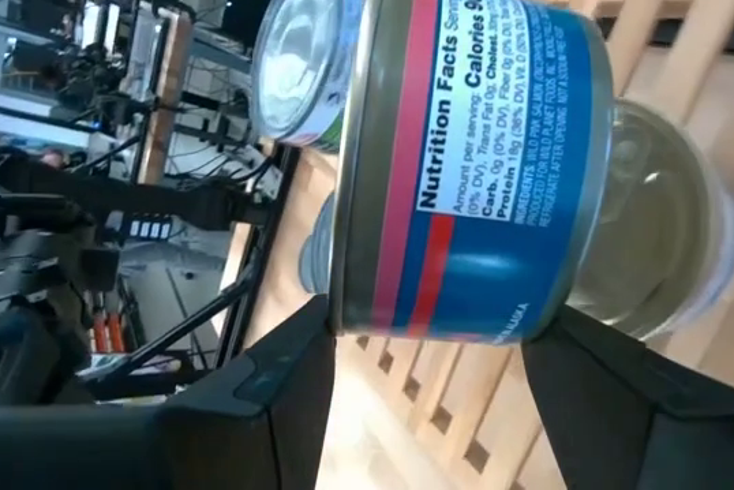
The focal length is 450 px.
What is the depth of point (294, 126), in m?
0.199
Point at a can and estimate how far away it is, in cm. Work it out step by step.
Pixel: (479, 112)
Endpoints: (342, 157), (603, 180)
Span in pixels = √((603 - 342)² + (180 - 157)²) = 262 px
Real span ≈ 4.5 cm
Distance from the camera = focal length · real span / span in pixels = 450 · 4.5 / 262 = 7.7 cm
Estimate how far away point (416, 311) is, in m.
0.087
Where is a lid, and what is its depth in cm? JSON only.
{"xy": [296, 41], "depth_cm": 20.5}
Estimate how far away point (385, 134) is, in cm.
7.3
